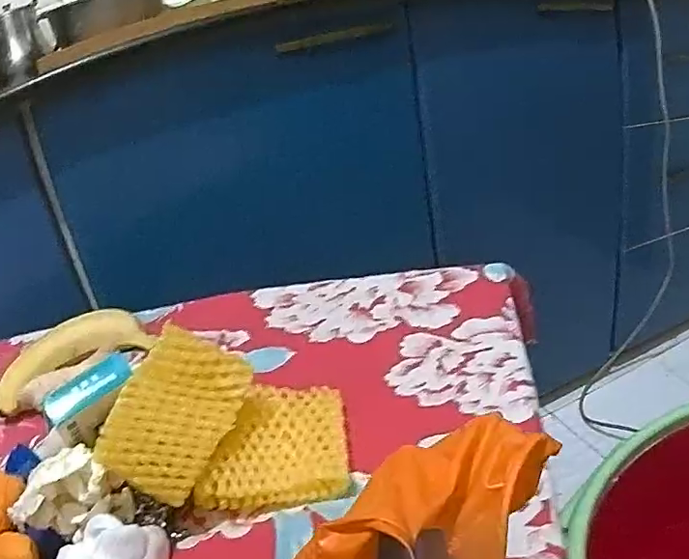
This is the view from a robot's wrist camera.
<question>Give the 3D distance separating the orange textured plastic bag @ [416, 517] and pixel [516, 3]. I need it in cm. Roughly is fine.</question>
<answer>81</answer>
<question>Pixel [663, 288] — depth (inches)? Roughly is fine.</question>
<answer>44</answer>
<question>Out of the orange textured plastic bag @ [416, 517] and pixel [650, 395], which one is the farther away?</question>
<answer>pixel [650, 395]</answer>
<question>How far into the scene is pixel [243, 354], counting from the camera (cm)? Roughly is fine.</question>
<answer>43</answer>
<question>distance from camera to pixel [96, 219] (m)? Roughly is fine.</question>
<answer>0.66</answer>
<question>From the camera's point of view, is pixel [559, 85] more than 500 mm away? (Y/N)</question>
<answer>Y</answer>
